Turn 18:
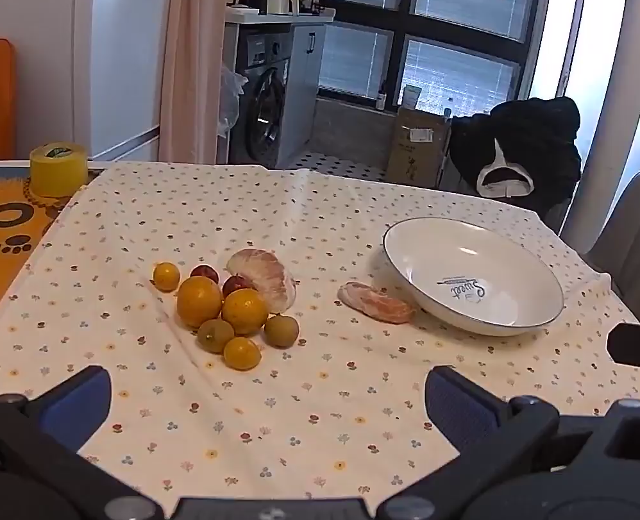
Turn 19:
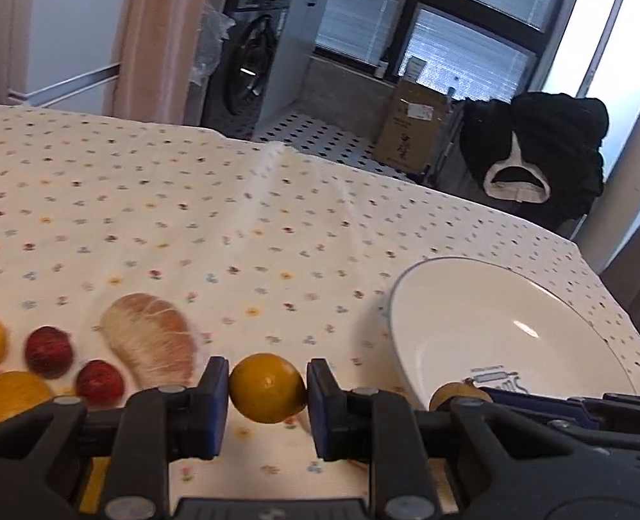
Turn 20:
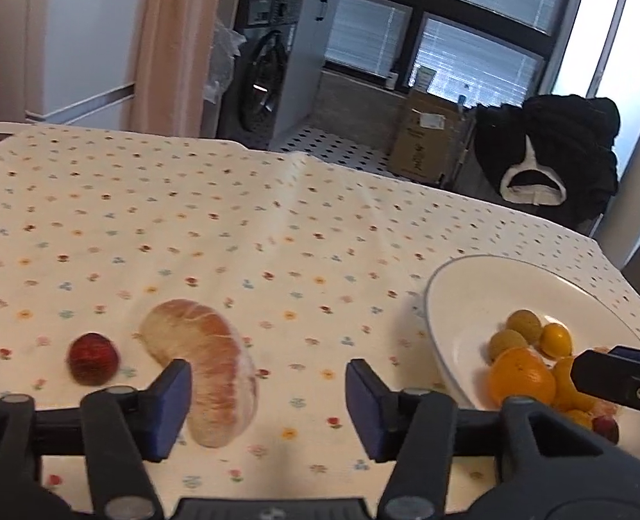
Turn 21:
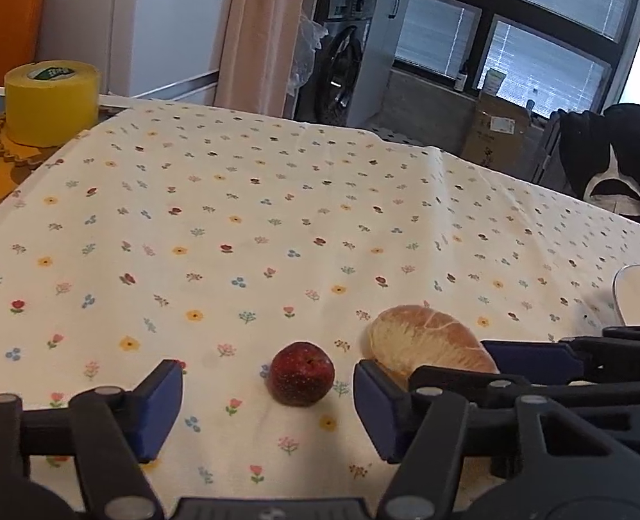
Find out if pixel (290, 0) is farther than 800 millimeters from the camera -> yes
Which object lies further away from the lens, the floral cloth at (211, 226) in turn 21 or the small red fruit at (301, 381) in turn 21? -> floral cloth
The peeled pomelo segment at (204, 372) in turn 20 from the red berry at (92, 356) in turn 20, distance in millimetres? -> 55
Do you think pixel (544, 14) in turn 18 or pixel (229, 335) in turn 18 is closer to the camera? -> pixel (229, 335) in turn 18
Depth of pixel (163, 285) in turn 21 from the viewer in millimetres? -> 223
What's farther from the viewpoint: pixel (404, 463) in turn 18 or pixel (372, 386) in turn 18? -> pixel (372, 386) in turn 18
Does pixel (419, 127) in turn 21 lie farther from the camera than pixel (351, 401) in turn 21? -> yes
